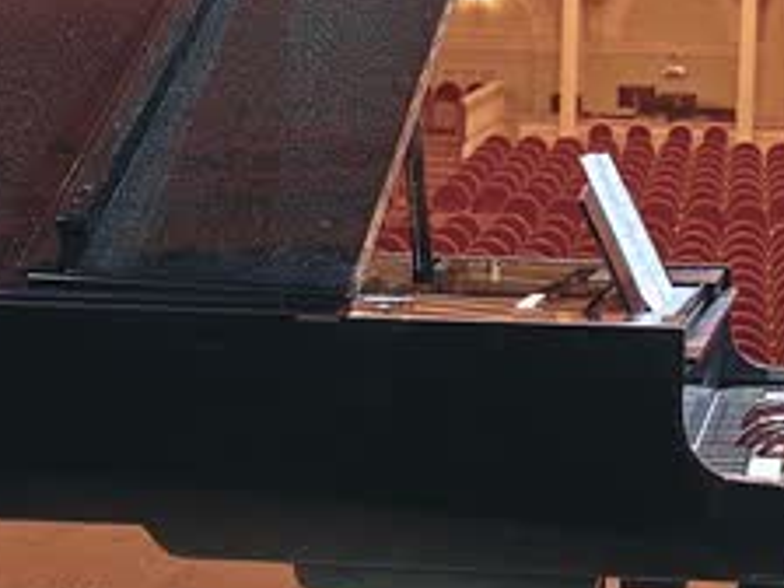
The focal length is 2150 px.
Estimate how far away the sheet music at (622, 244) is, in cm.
342.8
